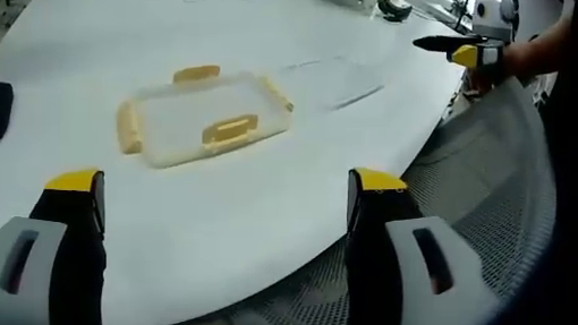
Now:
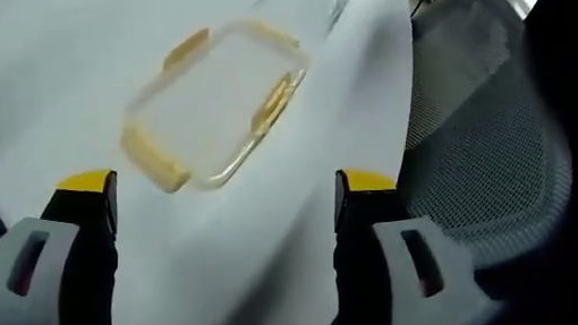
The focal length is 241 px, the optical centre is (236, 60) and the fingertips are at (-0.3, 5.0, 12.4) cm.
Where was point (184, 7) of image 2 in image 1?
[221, 51]
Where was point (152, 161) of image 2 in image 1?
[126, 127]
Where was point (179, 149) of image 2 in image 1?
[150, 132]
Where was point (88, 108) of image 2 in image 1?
[111, 82]
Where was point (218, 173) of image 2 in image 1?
[163, 160]
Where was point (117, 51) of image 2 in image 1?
[152, 60]
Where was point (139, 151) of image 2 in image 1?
[123, 119]
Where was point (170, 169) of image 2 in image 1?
[131, 135]
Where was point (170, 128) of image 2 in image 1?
[153, 118]
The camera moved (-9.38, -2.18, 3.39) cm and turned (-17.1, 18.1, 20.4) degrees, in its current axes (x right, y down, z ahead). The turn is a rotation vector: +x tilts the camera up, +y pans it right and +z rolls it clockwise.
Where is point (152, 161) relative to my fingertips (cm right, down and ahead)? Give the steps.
In image 1: (126, 127)
Lens distortion: large, but it has little effect on this depth
With the camera's turn undone = (126, 127) rotated by (17.1, -18.1, -20.4) degrees = (53, 113)
Shift in x = 53 - 152 = -99 px
Pixels from centre = 53 - 236 = -183 px
Depth = (focal length * move right - pixels from centre * move ahead) / shift = (241 * (-9.38) - (-183) * 3.39) / (-99) = (-2260.58 - (-620.37)) / (-99) = -1640.21 / (-99) = 16.6 cm
Right of the camera ≈ -6.5 cm
Down from the camera ≈ 7.8 cm
Offset = (right, down, depth) - fingertips = (-6.5, 7.8, 16.6) - (-0.3, 5.0, 12.4) = (-6.2, 2.8, 4.2) cm
Would the fingertips close on that exact spot? no
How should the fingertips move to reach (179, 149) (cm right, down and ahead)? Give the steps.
In image 1: (150, 132)
Lens distortion: small
With the camera's turn undone = (150, 132) rotated by (17.1, -18.1, -20.4) degrees = (84, 106)
Shift in x = 84 - 179 = -95 px
Pixels from centre = 84 - 236 = -152 px
Depth = (focal length * move right - pixels from centre * move ahead) / shift = (241 * (-9.38) - (-152) * 3.39) / (-95) = (-2260.58 - (-515.28)) / (-95) = -1745.3 / (-95) = 18.4 cm
Right of the camera ≈ -4.6 cm
Down from the camera ≈ 7.2 cm
Offset = (right, down, depth) - fingertips = (-4.6, 7.2, 18.4) - (-0.3, 5.0, 12.4) = (-4.3, 2.2, 6.0) cm
Would the fingertips close on that exact spot? no
